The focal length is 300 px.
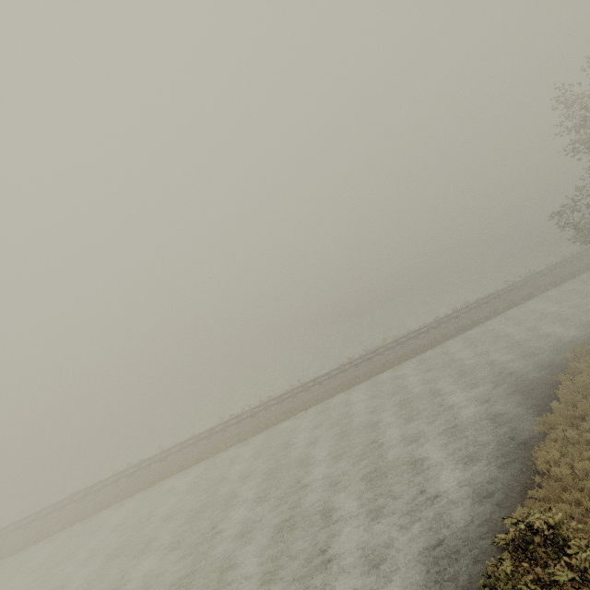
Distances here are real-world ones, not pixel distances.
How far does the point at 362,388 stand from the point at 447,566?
1678 centimetres

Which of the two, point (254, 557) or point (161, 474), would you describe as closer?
point (254, 557)

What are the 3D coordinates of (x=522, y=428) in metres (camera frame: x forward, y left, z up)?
(14.32, -11.03, -6.47)

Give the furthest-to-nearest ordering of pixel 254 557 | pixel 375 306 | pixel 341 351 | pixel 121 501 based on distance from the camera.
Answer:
pixel 375 306 > pixel 341 351 > pixel 121 501 > pixel 254 557

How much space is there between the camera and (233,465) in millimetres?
22625

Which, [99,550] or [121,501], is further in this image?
[121,501]

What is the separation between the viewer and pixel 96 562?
18031 mm

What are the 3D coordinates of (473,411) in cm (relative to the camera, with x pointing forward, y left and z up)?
(1711, -1035, -676)

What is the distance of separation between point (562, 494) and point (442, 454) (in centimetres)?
516

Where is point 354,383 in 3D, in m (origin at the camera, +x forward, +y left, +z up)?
(27.62, -5.57, -8.24)

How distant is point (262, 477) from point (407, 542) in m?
10.7

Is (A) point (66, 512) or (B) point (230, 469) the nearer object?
(B) point (230, 469)

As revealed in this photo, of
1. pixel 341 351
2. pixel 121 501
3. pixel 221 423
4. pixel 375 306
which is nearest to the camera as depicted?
pixel 121 501

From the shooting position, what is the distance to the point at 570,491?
1045 cm

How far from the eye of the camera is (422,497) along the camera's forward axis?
12.9m

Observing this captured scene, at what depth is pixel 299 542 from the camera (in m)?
13.3

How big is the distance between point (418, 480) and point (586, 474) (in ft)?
20.1

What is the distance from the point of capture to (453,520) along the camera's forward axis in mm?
11312

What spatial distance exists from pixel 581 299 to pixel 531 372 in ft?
47.4

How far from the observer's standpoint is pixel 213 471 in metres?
23.0
